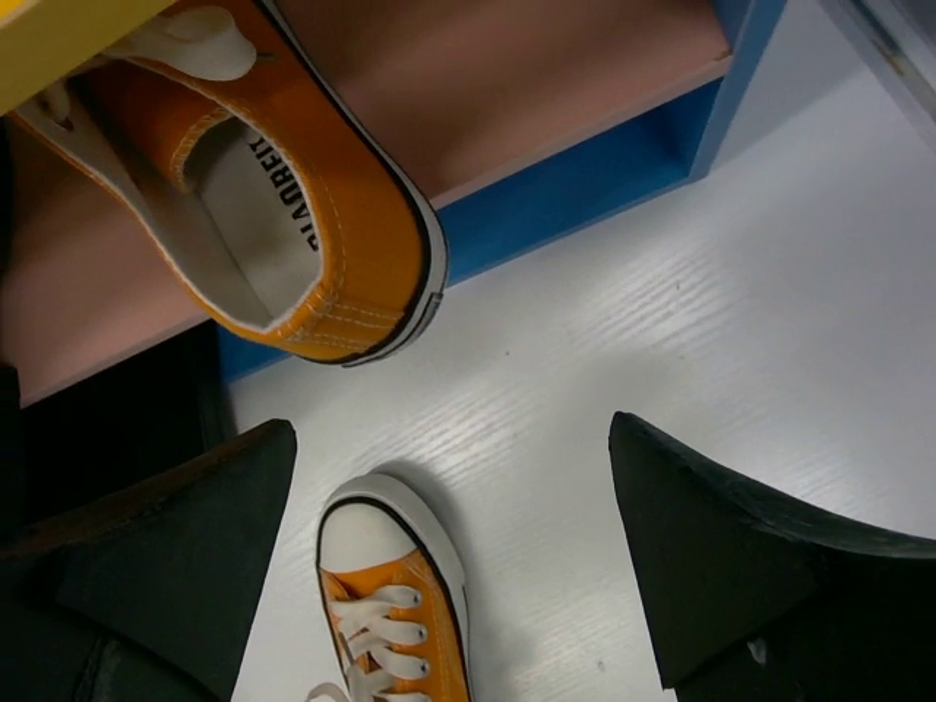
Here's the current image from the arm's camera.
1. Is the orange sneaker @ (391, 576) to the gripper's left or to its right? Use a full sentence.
With the gripper as reference, the orange sneaker @ (391, 576) sits to the left.
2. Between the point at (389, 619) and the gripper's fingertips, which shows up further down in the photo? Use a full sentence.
In the photo, the point at (389, 619) appears further down.
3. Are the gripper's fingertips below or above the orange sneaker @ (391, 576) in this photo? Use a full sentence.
In the photo, the gripper's fingertips are above the orange sneaker @ (391, 576).
